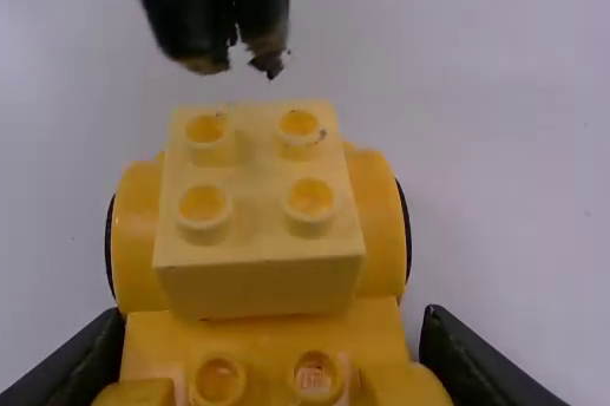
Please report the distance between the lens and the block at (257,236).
Maybe 7 cm.

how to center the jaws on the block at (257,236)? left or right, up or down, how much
0 cm left and 3 cm up in the tool frame.

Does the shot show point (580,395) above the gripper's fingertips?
No.

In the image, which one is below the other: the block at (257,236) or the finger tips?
In the image, the finger tips are below the block at (257,236).

